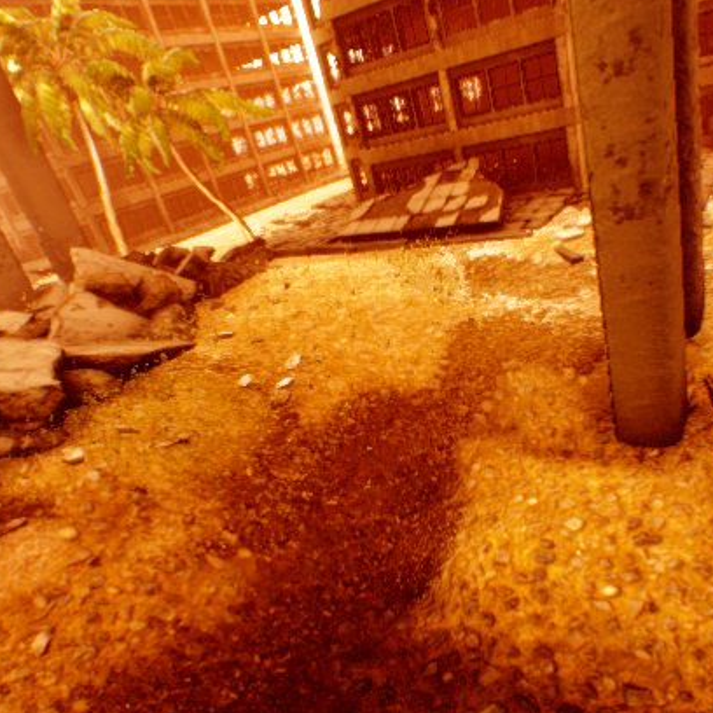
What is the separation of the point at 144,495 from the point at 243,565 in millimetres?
1995

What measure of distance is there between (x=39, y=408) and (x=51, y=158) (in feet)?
108

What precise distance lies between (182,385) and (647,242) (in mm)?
8550

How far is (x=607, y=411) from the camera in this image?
1102 centimetres

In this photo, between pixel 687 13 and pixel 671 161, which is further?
pixel 687 13

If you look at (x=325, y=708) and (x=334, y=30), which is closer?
(x=325, y=708)

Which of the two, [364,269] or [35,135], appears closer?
[364,269]

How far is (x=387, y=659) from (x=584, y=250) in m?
12.7

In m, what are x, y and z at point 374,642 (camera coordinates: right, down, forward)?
(0.30, 4.19, 8.16)

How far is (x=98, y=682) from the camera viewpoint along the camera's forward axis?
7.04 meters

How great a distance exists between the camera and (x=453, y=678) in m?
7.19

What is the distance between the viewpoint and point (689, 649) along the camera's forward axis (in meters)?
6.48

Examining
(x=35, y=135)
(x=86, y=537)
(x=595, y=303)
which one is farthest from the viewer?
(x=35, y=135)

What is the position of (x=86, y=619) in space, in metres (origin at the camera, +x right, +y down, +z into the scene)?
(-3.42, 3.40, 7.69)

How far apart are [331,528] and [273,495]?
115cm

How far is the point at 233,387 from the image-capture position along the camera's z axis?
11.7 m

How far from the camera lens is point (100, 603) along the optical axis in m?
7.90

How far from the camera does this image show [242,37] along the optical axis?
46.2 meters

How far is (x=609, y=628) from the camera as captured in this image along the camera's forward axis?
7059 millimetres

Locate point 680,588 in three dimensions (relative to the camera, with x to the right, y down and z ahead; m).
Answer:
(4.54, 3.25, 7.26)

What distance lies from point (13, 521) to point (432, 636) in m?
6.12

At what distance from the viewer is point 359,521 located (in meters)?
9.92

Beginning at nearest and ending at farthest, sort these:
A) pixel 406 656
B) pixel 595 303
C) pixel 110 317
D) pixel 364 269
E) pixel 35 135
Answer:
1. pixel 406 656
2. pixel 595 303
3. pixel 110 317
4. pixel 364 269
5. pixel 35 135
